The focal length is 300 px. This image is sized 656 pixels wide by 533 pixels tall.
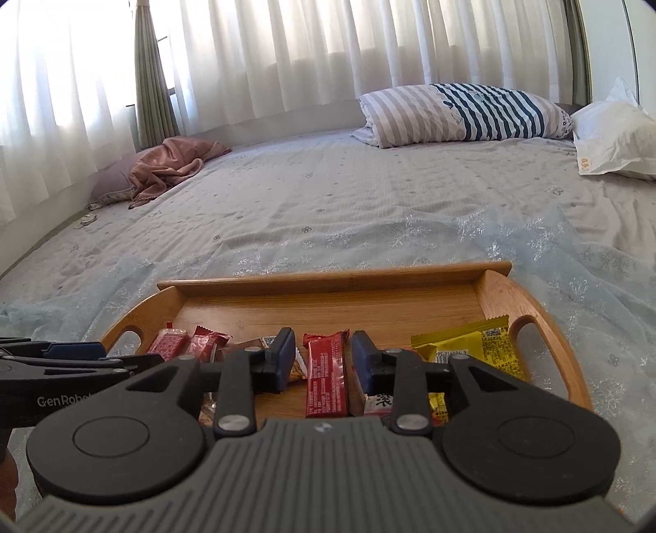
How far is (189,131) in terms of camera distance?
1433 mm

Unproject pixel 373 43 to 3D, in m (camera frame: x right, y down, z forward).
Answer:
(0.226, -1.019, 1.160)

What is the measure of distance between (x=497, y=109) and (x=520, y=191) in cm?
68.2

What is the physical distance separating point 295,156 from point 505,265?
0.840 m

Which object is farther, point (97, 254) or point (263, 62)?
point (263, 62)

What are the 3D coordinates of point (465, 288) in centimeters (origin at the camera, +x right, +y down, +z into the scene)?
(12.8, 2.5, 25.9)

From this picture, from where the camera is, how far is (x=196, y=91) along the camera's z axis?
4.338 feet

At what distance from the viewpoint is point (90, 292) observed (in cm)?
36.4

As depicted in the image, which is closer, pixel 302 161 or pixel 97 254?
pixel 97 254

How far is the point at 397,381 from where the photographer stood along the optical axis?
7.6cm

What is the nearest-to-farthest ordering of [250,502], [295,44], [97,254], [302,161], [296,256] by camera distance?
[250,502]
[296,256]
[97,254]
[302,161]
[295,44]

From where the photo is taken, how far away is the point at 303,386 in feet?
0.650

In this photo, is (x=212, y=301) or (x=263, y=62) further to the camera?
(x=263, y=62)

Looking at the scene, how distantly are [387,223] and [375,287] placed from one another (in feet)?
0.438

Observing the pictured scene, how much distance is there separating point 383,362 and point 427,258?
0.247 metres

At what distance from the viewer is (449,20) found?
1.035 meters

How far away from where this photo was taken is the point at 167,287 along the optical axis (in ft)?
1.022

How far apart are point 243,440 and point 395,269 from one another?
241 mm

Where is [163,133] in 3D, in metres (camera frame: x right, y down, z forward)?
(-0.819, -0.649, 1.300)

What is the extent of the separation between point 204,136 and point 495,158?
139.7 centimetres

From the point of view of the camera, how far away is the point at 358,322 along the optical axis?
24.7 cm

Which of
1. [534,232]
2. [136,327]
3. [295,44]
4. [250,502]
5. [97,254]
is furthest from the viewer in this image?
[295,44]

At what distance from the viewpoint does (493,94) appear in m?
0.969
